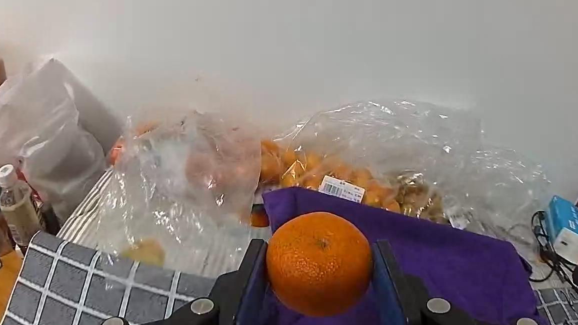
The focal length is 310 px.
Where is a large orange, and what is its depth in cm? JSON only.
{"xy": [318, 263], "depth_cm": 9.9}
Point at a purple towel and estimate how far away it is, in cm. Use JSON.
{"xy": [454, 262], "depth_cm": 36.3}
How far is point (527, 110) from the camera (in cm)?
45.2
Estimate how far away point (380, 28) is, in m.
0.396
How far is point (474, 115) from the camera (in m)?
0.461
